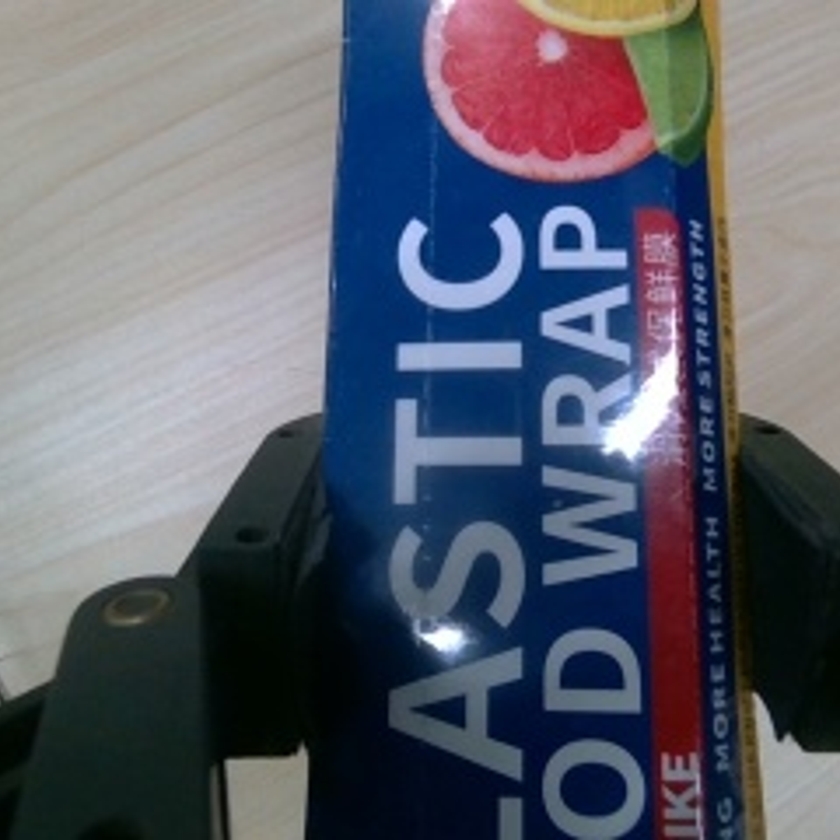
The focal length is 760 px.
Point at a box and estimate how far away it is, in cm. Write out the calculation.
Position in the image: (533, 708)
Edge pixels: (327, 420), (733, 420)
Size in the image = 733 − 327 = 406 px
Actual size ≈ 4.5 cm
Distance = focal length × actual size ÷ size in the image = 760 × 4.5 ÷ 406 = 8.4 cm
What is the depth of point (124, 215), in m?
0.232
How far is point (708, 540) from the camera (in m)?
0.080
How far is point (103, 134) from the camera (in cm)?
23.2
